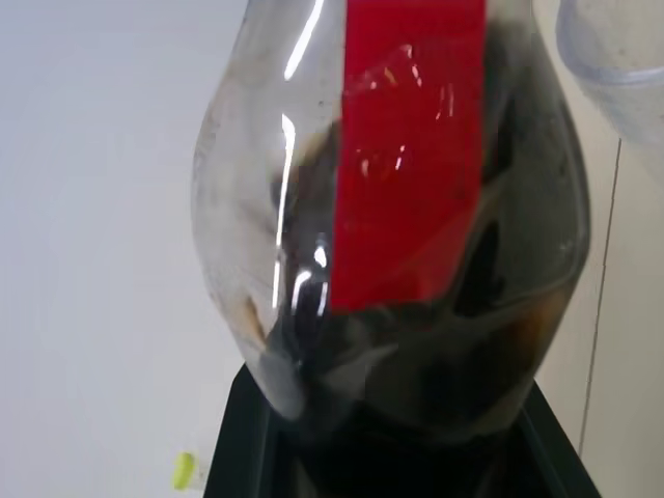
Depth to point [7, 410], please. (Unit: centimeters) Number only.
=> 43.3
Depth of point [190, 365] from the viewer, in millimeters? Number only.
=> 509
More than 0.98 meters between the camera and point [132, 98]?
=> nope
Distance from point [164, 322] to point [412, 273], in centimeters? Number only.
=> 48.7
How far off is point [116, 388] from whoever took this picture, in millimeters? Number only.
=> 478
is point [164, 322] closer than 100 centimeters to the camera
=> yep
